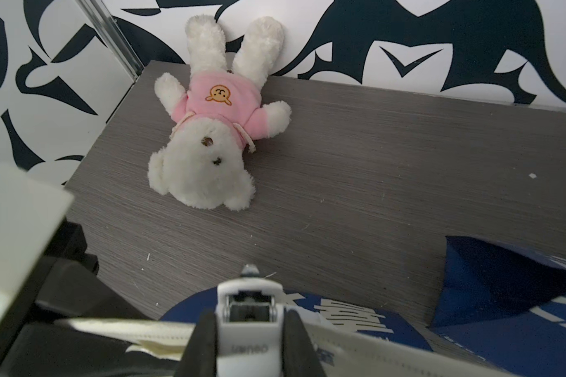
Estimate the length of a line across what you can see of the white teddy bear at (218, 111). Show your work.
True size ≈ 19.8 cm
Edges: (164, 107), (290, 117)
Size in pixels = √((290 − 164)² + (117 − 107)²) = 126 px
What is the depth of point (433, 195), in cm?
36.9
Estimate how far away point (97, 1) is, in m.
0.574
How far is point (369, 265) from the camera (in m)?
0.346
